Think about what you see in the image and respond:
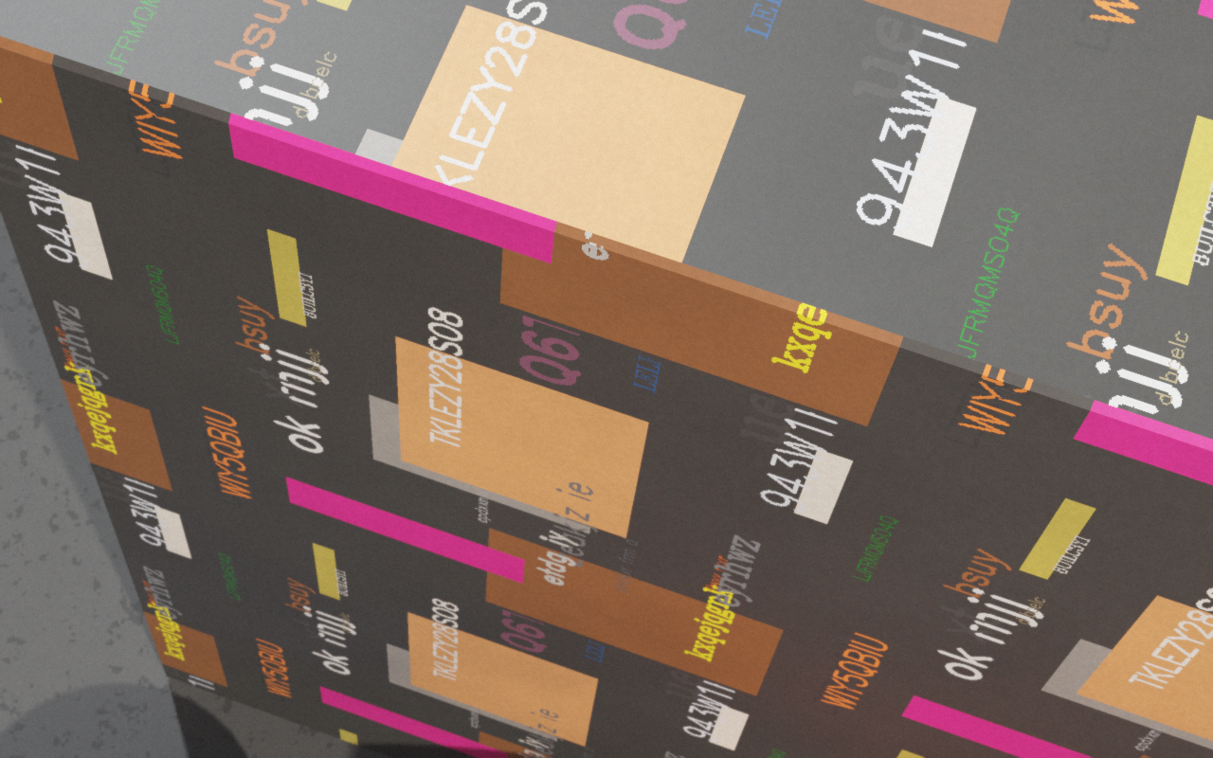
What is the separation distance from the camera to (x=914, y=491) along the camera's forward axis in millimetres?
231

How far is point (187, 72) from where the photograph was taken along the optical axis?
0.700ft

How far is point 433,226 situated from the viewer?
0.216m

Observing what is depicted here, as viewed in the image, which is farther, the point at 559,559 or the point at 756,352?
the point at 559,559

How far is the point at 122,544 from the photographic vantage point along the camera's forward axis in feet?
1.105

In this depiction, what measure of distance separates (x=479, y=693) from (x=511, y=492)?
8.2 cm

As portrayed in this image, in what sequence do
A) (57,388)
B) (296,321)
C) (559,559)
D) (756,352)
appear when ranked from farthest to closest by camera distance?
(57,388) → (559,559) → (296,321) → (756,352)

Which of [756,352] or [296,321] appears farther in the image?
[296,321]

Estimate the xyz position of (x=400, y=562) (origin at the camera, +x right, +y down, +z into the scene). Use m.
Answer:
(-0.029, 0.026, 0.302)

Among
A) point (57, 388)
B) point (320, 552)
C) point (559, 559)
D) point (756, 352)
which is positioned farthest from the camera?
point (57, 388)

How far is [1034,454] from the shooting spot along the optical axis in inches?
8.47

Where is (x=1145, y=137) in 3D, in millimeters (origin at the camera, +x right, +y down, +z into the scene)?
(55, -24, 218)

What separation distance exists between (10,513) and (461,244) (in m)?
0.218

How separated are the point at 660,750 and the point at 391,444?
92mm

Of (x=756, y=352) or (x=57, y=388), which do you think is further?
(x=57, y=388)

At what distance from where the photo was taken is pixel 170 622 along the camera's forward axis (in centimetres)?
36.4

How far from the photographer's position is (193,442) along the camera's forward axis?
28.9cm

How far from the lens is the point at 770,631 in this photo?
0.278 metres

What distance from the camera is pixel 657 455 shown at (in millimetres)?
244

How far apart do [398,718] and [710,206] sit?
0.593 feet

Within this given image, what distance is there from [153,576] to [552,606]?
0.268ft

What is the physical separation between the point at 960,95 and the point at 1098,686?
81 millimetres

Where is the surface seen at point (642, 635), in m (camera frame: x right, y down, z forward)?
(0.005, 0.035, 0.295)
